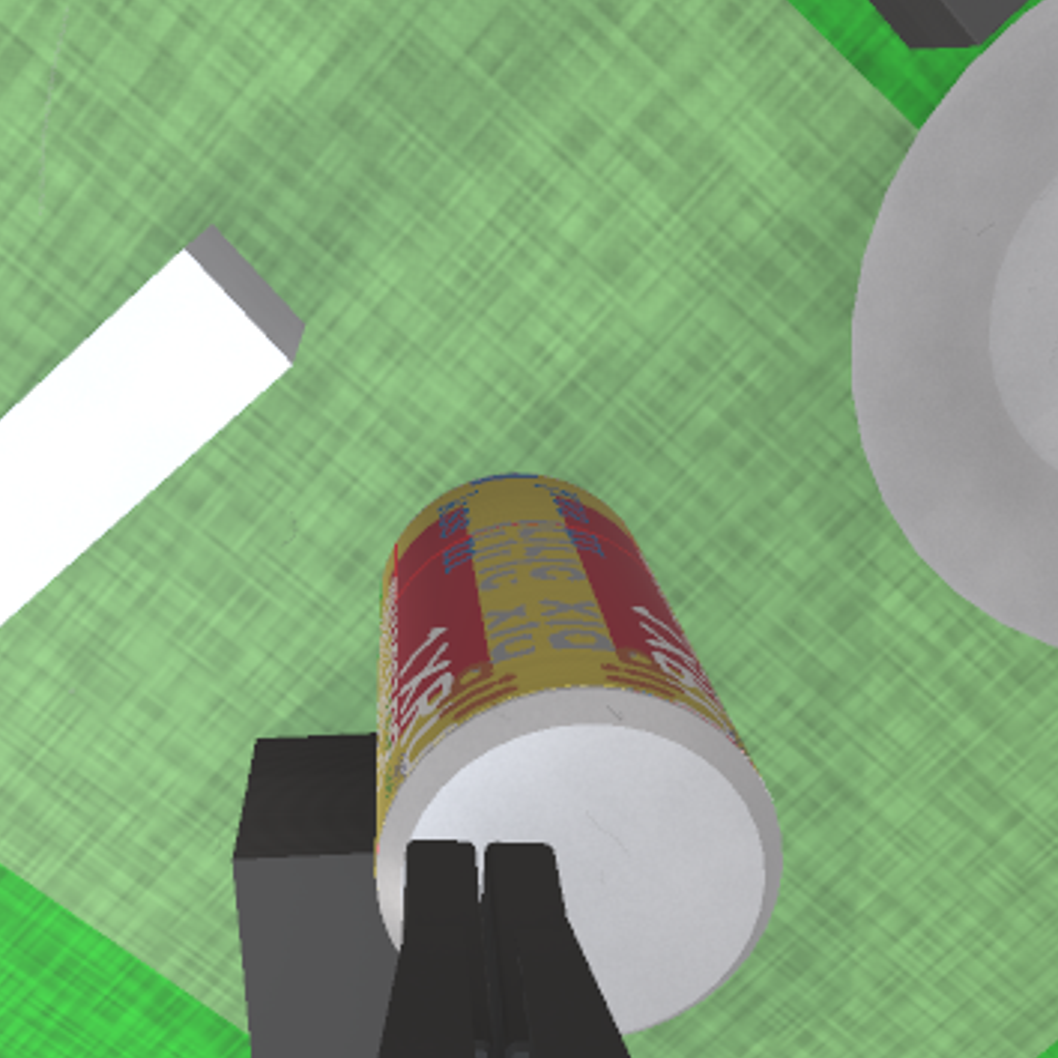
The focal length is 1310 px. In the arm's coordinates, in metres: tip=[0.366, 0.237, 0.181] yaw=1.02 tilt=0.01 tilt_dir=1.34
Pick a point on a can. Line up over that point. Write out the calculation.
Can: pixel (569, 739)
Going straight down, the gripper lands at: (424, 416)
Offset right in the picture: about 0.020 m
Offset up in the picture: about -0.019 m
Picture right, in the arm's axes = (cos(yaw), sin(yaw)) = (cos(1.02), sin(1.02)) = (0.523, 0.852)
Picture up, in the arm's axes = (-sin(yaw), cos(yaw)) = (-0.852, 0.523)
Move = offset right * picture right + offset up * picture up = 0.020 * (0.523, 0.852) + (-0.019) * (-0.852, 0.523) = (0.027, 0.007) m
Goal = tip + move = (0.366, 0.237) + (0.027, 0.007) = (0.393, 0.244) m
Length of the move = sqrt(0.027^2 + 0.007^2) = 0.028 m
Lined up before moving (within 0.02 m)? 0.028 >= 0.02, so no
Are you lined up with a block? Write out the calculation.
Block: pixel (100, 431)
Going straight down, the gripper lands at: (424, 416)
Offset right in the picture: about -0.068 m
Offset up in the picture: about 0.005 m
Picture right, in the arm's axes = (cos(yaw), sin(yaw)) = (cos(1.02), sin(1.02)) = (0.523, 0.852)
Picture up, in the arm's axes = (-sin(yaw), cos(yaw)) = (-0.852, 0.523)
Move = offset right * picture right + offset up * picture up = -0.068 * (0.523, 0.852) + 0.005 * (-0.852, 0.523) = (-0.040, -0.055) m
Goal = tip + move = (0.366, 0.237) + (-0.040, -0.055) = (0.326, 0.182) m
Length of the move = sqrt((-0.040)^2 + (-0.055)^2) = 0.068 m
Lined up (within 0.02 m)? 0.068 >= 0.02, so no
